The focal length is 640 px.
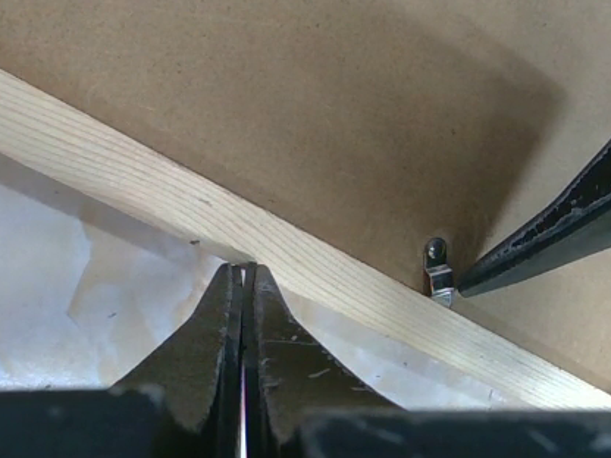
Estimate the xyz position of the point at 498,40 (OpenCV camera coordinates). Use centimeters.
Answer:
(5.3, -5.3, 17.9)

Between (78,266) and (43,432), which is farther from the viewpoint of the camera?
(78,266)

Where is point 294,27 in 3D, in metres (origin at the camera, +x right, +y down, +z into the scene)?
(-0.003, -0.048, 0.150)

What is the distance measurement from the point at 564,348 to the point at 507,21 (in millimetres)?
113

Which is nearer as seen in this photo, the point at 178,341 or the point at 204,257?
the point at 178,341

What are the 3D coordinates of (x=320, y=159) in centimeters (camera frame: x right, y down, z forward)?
(0.3, -1.8, 16.2)

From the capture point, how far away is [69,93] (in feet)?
0.42

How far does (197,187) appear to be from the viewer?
13.9 cm

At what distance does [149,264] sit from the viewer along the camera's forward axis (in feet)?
0.52

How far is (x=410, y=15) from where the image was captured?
164mm

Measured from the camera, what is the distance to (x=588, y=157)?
20.8 centimetres

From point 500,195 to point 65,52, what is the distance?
13.0 centimetres

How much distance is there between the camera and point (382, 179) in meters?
0.17

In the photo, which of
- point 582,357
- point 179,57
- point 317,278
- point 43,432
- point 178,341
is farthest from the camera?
point 582,357

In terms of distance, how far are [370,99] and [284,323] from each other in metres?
0.08

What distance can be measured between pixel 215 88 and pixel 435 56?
6.3 cm

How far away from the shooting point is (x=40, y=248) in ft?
0.47

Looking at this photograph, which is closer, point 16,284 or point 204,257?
point 16,284

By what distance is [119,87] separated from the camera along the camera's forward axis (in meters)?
0.13

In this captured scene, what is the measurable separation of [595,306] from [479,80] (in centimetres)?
9.7

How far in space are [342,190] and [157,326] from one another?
0.196 feet

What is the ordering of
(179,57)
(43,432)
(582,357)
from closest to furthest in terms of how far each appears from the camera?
(43,432) → (179,57) → (582,357)

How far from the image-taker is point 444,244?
18.9cm
